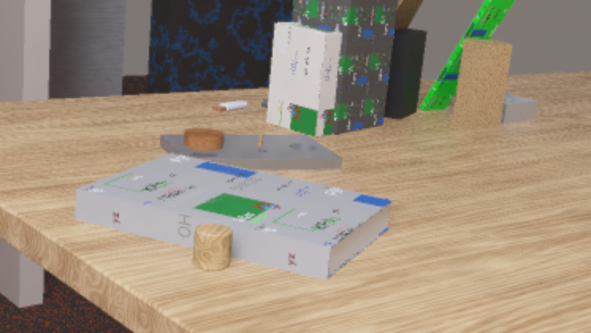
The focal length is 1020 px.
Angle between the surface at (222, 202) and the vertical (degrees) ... 90
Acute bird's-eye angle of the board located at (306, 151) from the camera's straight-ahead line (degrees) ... 66
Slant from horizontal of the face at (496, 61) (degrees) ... 90
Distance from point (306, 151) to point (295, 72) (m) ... 0.150
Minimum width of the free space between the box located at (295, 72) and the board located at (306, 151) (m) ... 0.041
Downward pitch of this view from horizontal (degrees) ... 15
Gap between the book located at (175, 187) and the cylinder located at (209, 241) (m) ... 0.009
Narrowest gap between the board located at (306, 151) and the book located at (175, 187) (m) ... 0.034
